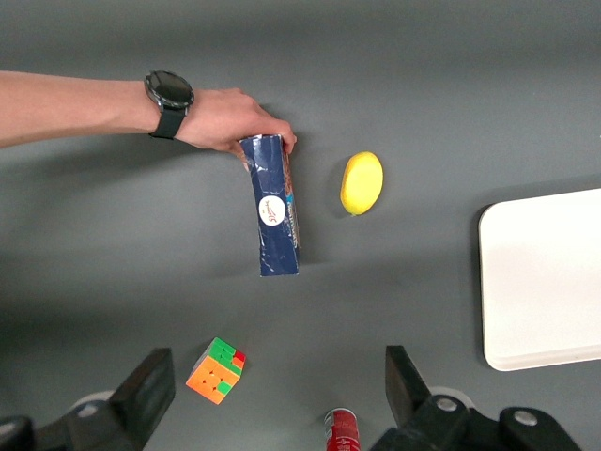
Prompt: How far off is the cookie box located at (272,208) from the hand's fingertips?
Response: roughly 10.8 inches

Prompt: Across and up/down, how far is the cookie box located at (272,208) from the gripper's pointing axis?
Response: left: 0.9 inches / up: 1.3 inches

